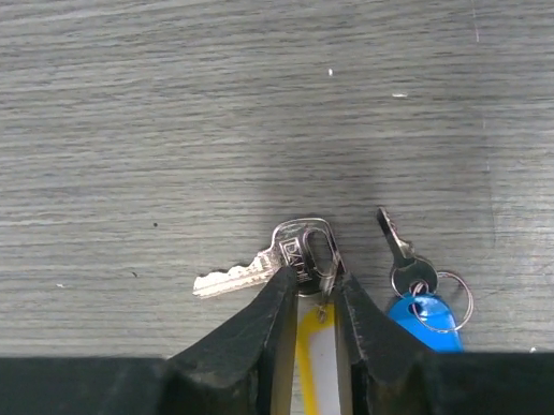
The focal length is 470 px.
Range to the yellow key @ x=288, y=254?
15.1 cm.

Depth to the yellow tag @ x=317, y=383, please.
15.4 cm.

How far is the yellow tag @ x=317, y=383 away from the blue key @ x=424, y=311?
4.4 cm.

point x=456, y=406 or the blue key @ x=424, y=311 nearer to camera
Point x=456, y=406.

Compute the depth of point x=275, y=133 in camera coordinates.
14.8 cm.

